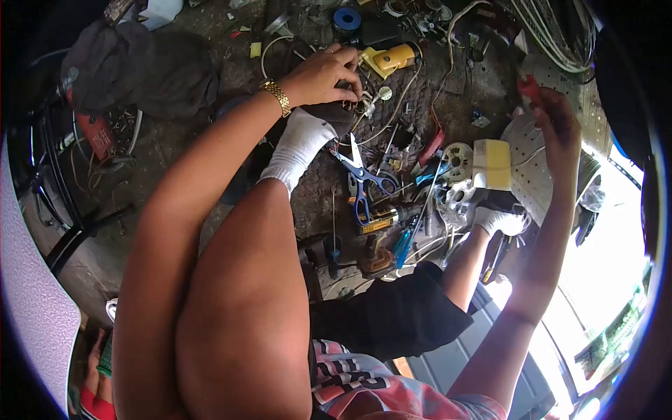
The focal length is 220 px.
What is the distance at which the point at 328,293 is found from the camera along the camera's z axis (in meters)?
0.74

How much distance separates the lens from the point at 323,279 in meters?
0.73

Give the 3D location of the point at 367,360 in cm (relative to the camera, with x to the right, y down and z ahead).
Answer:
(5.4, 20.5, 24.2)

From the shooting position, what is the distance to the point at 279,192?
0.31m

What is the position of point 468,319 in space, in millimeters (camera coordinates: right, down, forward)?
(309, 241, 358)

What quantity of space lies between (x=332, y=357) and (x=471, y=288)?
405 mm

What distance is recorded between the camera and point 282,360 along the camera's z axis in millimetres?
109

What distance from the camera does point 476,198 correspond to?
24.76 inches

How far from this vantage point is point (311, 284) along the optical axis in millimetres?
583

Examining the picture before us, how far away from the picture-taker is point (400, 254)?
26.59 inches

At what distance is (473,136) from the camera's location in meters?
0.50

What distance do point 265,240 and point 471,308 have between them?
861 millimetres

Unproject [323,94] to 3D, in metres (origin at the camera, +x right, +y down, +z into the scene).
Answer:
(-0.007, -0.168, 0.282)

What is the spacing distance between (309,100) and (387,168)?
0.988 ft

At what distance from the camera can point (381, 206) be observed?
0.56 meters

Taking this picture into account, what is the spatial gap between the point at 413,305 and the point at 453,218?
0.36 m

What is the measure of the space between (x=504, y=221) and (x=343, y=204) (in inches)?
21.61

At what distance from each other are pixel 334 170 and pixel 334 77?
24.9 centimetres
